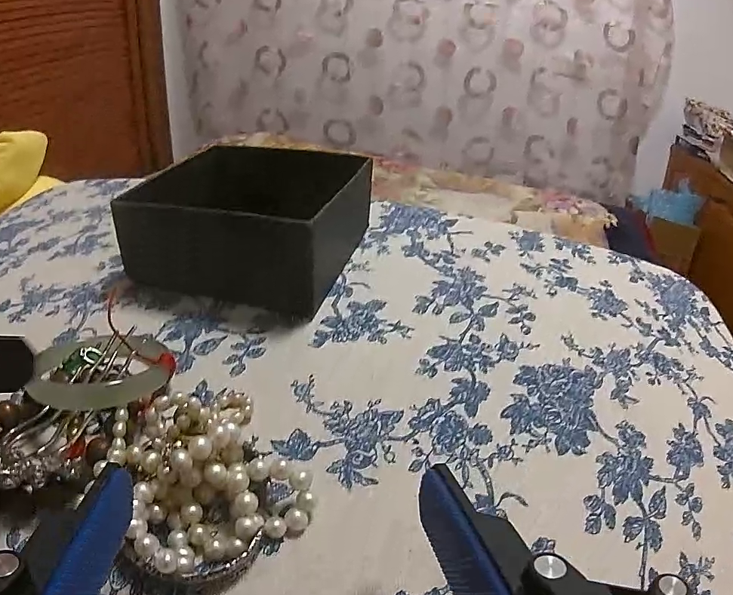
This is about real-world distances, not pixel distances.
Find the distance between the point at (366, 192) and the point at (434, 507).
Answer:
246 millimetres
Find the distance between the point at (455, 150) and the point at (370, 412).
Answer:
2056 millimetres
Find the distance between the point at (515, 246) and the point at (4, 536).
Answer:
364 millimetres
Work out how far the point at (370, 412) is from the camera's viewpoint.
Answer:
197 millimetres
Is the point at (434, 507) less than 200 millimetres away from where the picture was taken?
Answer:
Yes
